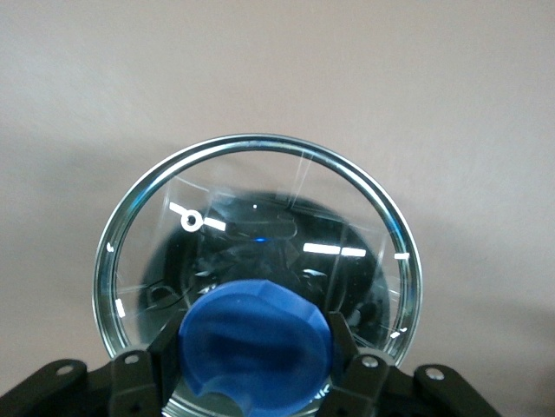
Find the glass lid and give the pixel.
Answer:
[260, 174]

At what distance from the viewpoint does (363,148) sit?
0.295m

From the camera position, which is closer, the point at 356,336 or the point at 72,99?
the point at 356,336

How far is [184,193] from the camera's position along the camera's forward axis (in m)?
0.251

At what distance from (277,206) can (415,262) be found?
0.082 meters

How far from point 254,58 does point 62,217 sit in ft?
0.707

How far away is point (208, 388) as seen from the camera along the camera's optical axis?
0.131 m

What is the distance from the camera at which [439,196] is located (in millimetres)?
303

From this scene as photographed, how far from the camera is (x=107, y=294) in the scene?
0.576 ft

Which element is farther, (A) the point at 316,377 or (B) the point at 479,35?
(B) the point at 479,35

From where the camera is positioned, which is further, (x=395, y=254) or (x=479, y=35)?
(x=479, y=35)

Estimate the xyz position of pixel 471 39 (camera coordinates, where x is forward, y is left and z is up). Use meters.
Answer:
(0.287, -0.165, 0.149)

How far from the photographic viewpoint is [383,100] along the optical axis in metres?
0.290

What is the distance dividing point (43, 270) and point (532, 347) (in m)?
0.466

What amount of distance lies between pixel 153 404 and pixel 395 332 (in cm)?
14.4

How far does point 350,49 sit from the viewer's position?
0.284 meters

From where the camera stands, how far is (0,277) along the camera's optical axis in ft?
0.968

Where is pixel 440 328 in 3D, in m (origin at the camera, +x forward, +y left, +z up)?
(0.320, -0.154, -0.112)
